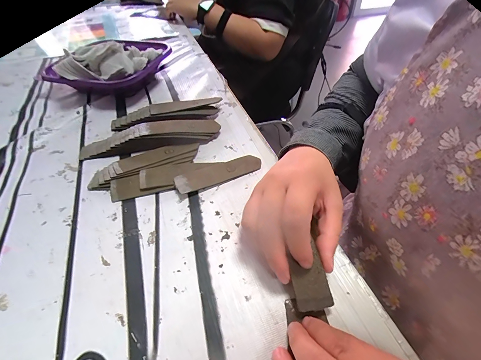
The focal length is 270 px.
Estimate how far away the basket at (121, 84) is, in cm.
46.3
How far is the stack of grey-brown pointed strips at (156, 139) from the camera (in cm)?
35.9
